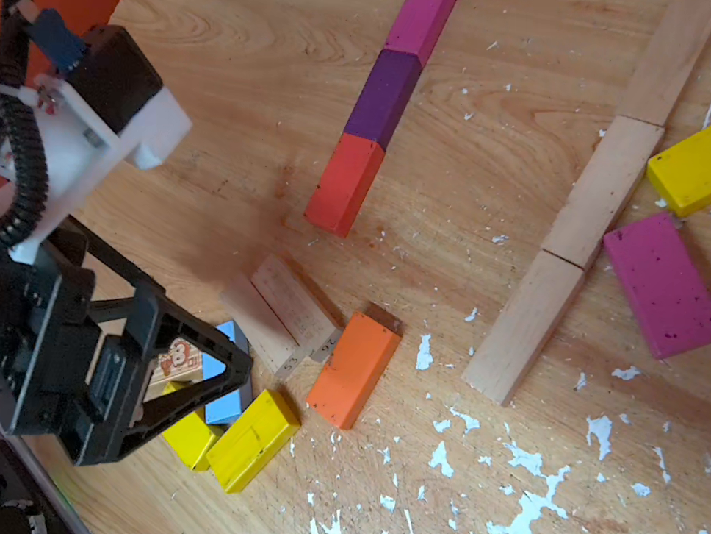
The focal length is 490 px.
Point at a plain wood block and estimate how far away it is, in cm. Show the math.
Pixel: (546, 290)
Edge pixels: (482, 392), (565, 260)
Span in pixels = √((565 − 482)² + (392 − 260)²) = 156 px
Actual span ≈ 7.5 cm
Depth = focal length × actual span / span in pixels = 490 × 7.5 / 156 = 23.6 cm
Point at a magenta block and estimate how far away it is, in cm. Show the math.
Pixel: (673, 308)
Edge pixels: (633, 223), (692, 348)
Span in pixels = √((692 − 633)² + (348 − 223)²) = 138 px
Actual span ≈ 6.0 cm
Depth = focal length × actual span / span in pixels = 490 × 6.0 / 138 = 21.3 cm
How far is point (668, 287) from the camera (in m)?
0.227
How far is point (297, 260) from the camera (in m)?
0.339
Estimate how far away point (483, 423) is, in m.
0.261
